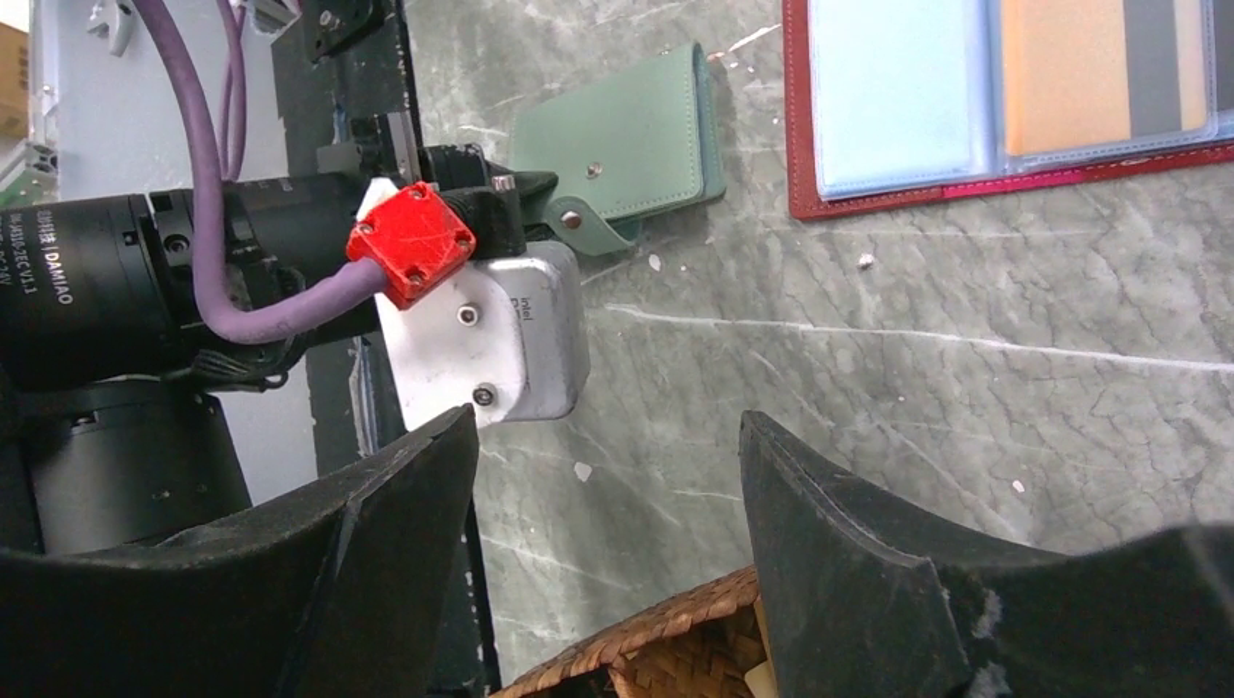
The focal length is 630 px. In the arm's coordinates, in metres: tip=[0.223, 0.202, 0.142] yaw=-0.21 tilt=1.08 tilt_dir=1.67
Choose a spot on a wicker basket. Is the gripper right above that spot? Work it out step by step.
Wicker basket: pixel (678, 653)
Where the gripper would land: (773, 427)
Offset right in the picture ~ -0.025 m
Offset up in the picture ~ -0.083 m
Picture right, in the arm's axes = (cos(yaw), sin(yaw)) = (cos(-0.21), sin(-0.21)) = (0.978, -0.208)
Picture up, in the arm's axes = (-sin(yaw), cos(yaw)) = (0.208, 0.978)
Move = offset right * picture right + offset up * picture up = -0.025 * (0.978, -0.208) + (-0.083) * (0.208, 0.978) = (-0.042, -0.076) m
Goal = tip + move = (0.223, 0.202) + (-0.042, -0.076) = (0.181, 0.126) m
Length of the move = sqrt((-0.042)**2 + (-0.076)**2) = 0.087 m
Lined up (within 0.02 m)? 0.087 >= 0.02, so no
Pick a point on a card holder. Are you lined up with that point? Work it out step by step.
Card holder: pixel (901, 50)
Where the gripper would land: (773, 427)
Offset right in the picture ~ 0.059 m
Offset up in the picture ~ 0.145 m
Picture right, in the arm's axes = (cos(yaw), sin(yaw)) = (cos(-0.21), sin(-0.21)) = (0.978, -0.208)
Picture up, in the arm's axes = (-sin(yaw), cos(yaw)) = (0.208, 0.978)
Move = offset right * picture right + offset up * picture up = 0.059 * (0.978, -0.208) + 0.145 * (0.208, 0.978) = (0.088, 0.130) m
Goal = tip + move = (0.223, 0.202) + (0.088, 0.130) = (0.311, 0.332) m
Length of the move = sqrt(0.088**2 + 0.130**2) = 0.157 m
Lined up (within 0.02 m)? 0.157 >= 0.02, so no
